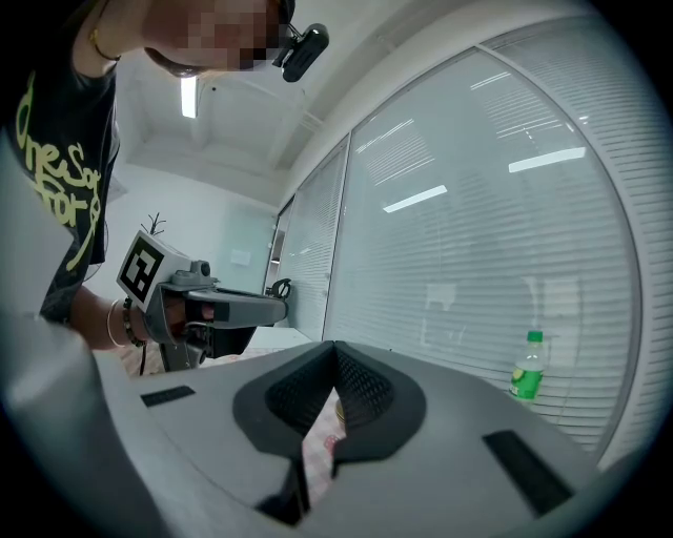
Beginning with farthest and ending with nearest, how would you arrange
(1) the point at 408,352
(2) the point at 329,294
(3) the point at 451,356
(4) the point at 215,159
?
1. (4) the point at 215,159
2. (2) the point at 329,294
3. (1) the point at 408,352
4. (3) the point at 451,356

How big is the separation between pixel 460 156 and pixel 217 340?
2.555ft

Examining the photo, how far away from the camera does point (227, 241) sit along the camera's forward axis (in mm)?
2182

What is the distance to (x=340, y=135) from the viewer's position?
1.245m

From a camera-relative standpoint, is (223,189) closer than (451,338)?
No

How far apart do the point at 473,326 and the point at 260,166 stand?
3.630m

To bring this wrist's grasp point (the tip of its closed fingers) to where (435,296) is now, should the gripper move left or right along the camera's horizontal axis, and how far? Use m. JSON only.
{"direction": "right", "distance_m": 0.296}

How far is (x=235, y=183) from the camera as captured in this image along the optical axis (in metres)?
2.321

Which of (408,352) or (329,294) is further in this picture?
(329,294)

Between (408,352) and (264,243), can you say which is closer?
(408,352)

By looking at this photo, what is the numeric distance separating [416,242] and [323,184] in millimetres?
1100

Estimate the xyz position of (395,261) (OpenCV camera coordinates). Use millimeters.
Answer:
(214, -8, 566)

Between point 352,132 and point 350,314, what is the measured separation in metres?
1.357

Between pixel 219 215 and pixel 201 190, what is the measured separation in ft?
1.816

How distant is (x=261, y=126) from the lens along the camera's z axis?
1.990 m

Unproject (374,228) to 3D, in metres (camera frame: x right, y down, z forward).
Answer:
(0.163, -0.154, 0.683)

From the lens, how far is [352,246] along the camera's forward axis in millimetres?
786

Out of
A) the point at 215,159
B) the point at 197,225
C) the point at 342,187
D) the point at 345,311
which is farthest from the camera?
the point at 215,159

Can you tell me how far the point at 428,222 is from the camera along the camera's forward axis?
48.0cm

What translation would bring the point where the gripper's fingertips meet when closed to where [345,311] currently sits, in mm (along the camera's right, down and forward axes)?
(42, 176, 622)

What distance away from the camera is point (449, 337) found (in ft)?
1.178

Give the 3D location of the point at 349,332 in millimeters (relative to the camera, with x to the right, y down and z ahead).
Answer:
(52, 311, 674)

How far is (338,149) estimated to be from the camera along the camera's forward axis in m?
1.274

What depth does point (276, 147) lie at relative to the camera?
2.349 metres

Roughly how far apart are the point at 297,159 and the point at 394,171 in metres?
2.790

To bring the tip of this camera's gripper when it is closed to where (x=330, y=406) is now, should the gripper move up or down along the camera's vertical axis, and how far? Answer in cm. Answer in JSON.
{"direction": "down", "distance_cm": 30.1}

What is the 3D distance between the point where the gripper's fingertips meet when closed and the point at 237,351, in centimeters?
19.0
